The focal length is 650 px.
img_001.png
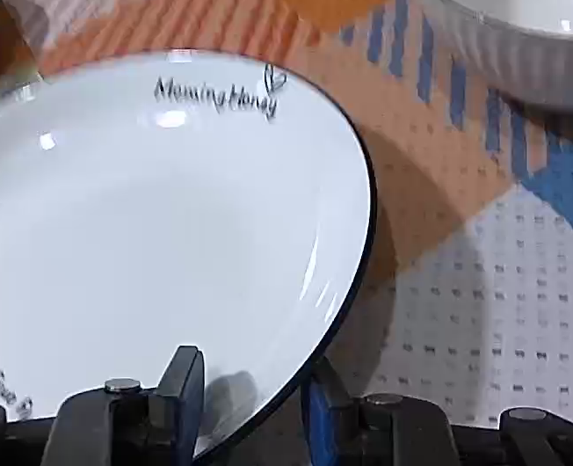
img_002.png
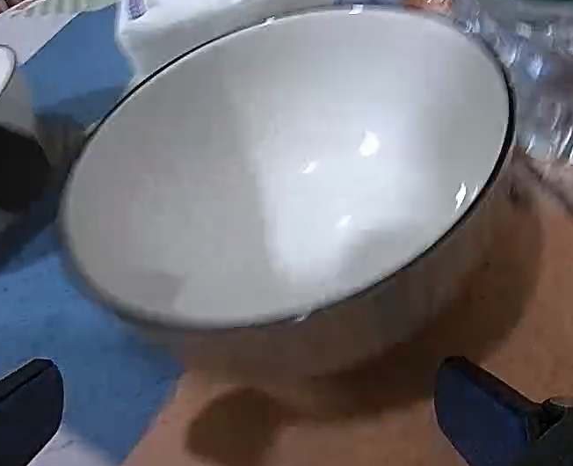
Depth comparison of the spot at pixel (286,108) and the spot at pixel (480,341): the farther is the spot at pixel (286,108).
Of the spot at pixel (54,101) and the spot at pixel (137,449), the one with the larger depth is the spot at pixel (54,101).
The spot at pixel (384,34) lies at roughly 18.8 centimetres from the camera.
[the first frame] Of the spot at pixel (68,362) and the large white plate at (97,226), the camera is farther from the large white plate at (97,226).
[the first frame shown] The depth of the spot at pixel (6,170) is 23.1 centimetres.
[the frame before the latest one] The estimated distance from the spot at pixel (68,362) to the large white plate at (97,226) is 5.1 centimetres.
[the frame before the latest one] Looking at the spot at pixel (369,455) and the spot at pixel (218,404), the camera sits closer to the spot at pixel (369,455).
